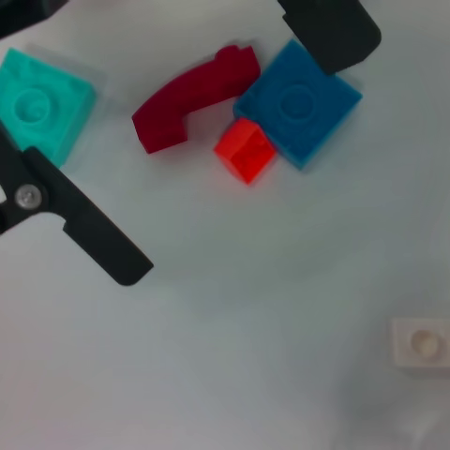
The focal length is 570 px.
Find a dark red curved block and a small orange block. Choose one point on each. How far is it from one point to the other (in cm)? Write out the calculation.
Dark red curved block: pixel (223, 79), depth ≈ 19.4 cm
Small orange block: pixel (244, 149), depth ≈ 19.3 cm
Difference across the image ≈ 2.5 cm
Depth difference = 19.4 − 19.3 = 0.1 cm
Straight-line distance = √(difference across the image² + depth difference²) = √(2.5² + 0.1²) = 2.5 cm
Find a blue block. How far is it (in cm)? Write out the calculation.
Position in the image: (298, 103)
Edges: (262, 75), (331, 132)
Span in pixels = √((331 − 262)² + (132 − 75)²) = 89 px
True span ≈ 3.1 cm
Depth = focal length × true span ÷ span in pixels = 570 × 3.1 ÷ 89 = 19.9 cm
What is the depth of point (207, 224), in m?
0.201
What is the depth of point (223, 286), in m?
0.198
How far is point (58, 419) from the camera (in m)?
0.193
